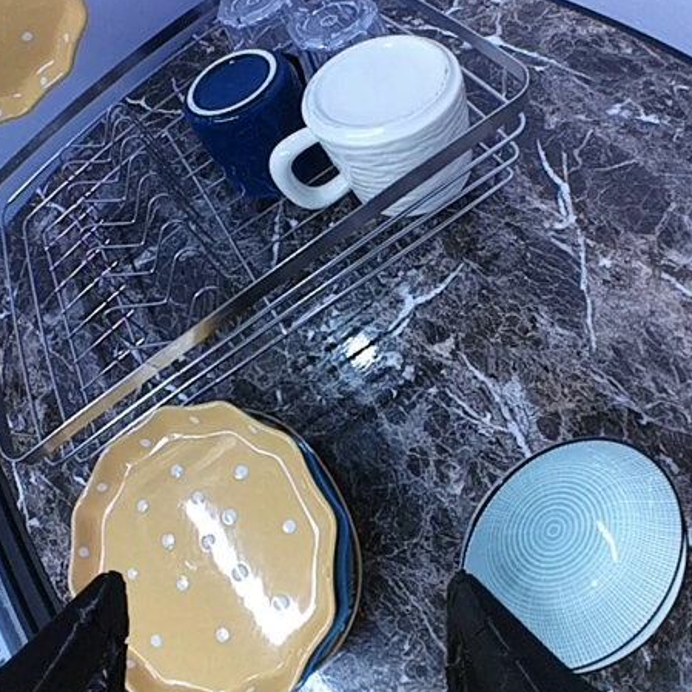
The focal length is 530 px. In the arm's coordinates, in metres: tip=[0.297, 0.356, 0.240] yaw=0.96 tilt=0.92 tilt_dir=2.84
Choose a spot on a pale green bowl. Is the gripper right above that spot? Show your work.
Pale green bowl: at (584, 543)
Where the gripper would land: (431, 566)
Error right in the picture: about 0.087 m
Error up in the picture: about 0.003 m
Picture right, in the arm's axes = (cos(yaw), sin(yaw)) = (cos(0.96), sin(0.96)) = (0.574, 0.819)
Picture up, in the arm's axes = (-sin(yaw), cos(yaw)) = (-0.819, 0.574)
Move = error right * picture right + error up * picture up = 0.087 * (0.574, 0.819) + 0.003 * (-0.819, 0.574) = (0.047, 0.073) m
New position = tip + move = (0.297, 0.356) + (0.047, 0.073) = (0.344, 0.429) m
Distance to move = sqrt(0.047^2 + 0.073^2) = 0.087 m
Lined up (within 0.02 m)? 0.087 >= 0.02, so no
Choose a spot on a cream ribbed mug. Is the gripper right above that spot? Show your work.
Cream ribbed mug: at (384, 113)
Where the gripper would land: (431, 566)
Error right in the picture: about 0.015 m, ignoring height (the point only appears left of the landing spot because of the viewpoint)
Error up in the picture: about 0.235 m
Picture right, in the arm's axes = (cos(yaw), sin(yaw)) = (cos(0.96), sin(0.96)) = (0.574, 0.819)
Picture up, in the arm's axes = (-sin(yaw), cos(yaw)) = (-0.819, 0.574)
Move = error right * picture right + error up * picture up = 0.015 * (0.574, 0.819) + 0.235 * (-0.819, 0.574) = (-0.184, 0.147) m
New position = tip + move = (0.297, 0.356) + (-0.184, 0.147) = (0.113, 0.503) m
Distance to move = sqrt((-0.184)^2 + 0.147^2) = 0.236 m
Lined up (within 0.02 m)? 0.236 >= 0.02, so no
